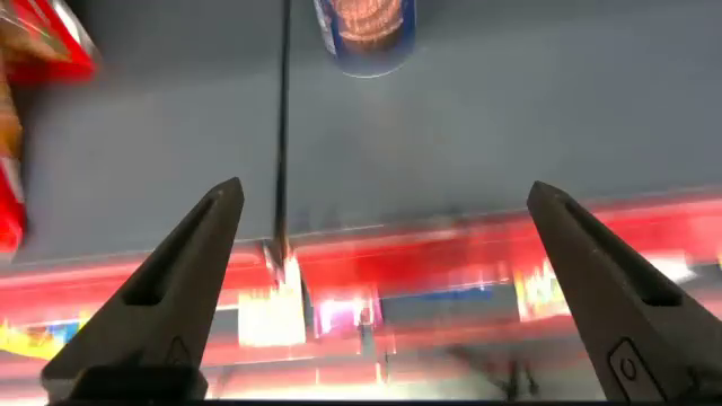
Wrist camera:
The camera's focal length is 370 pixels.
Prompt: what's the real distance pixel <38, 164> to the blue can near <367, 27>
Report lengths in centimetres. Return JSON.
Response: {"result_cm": 24}

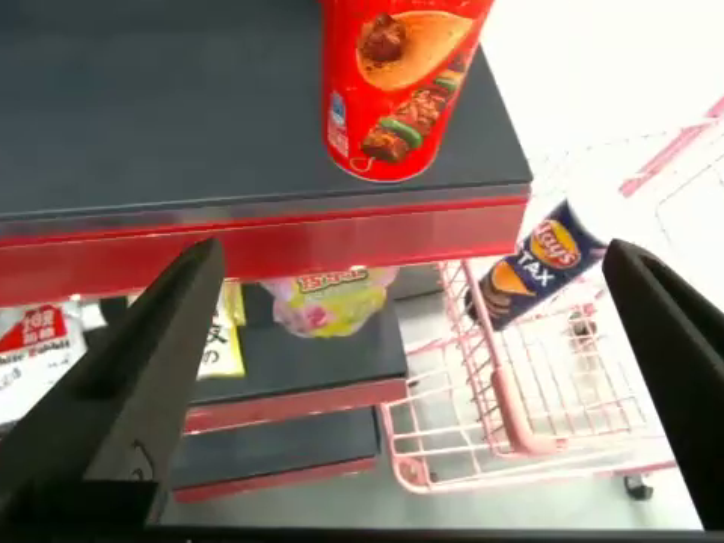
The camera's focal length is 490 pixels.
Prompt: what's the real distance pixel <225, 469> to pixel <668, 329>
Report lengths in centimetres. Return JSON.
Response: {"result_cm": 95}

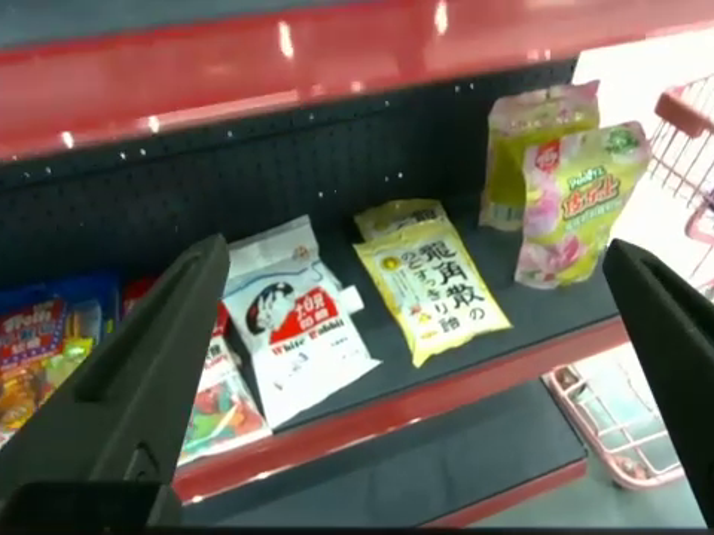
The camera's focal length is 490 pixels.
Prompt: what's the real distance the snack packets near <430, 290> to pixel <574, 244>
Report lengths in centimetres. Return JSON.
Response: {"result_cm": 18}

